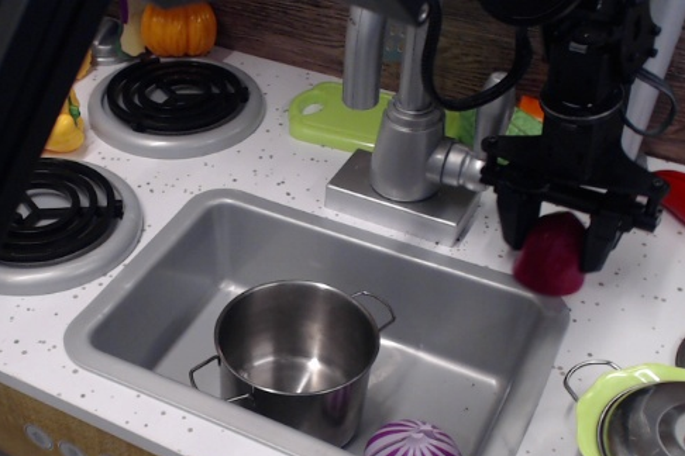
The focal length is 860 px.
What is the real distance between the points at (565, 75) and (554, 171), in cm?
5.8
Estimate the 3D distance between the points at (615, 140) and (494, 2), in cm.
16.9
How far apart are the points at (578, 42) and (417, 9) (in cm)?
26.5
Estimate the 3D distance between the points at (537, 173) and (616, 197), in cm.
5.2
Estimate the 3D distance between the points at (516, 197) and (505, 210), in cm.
1.3
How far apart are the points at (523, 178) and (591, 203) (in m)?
0.041
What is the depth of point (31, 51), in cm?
16.4
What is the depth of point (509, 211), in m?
0.504
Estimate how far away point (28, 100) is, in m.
0.169
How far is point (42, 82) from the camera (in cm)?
17.0
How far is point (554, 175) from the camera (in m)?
0.467
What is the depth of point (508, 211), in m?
0.504
